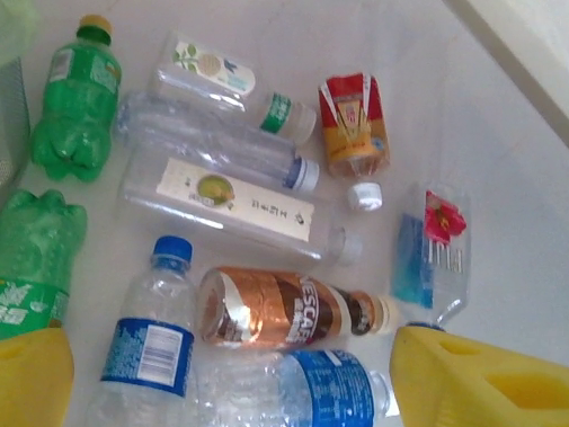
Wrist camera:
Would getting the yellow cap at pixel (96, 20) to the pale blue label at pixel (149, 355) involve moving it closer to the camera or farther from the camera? Closer
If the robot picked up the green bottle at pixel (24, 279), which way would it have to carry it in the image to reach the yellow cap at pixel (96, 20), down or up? Up
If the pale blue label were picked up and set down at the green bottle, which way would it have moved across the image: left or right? Left
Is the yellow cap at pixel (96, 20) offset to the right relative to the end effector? No
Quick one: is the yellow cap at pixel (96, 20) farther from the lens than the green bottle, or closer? Farther
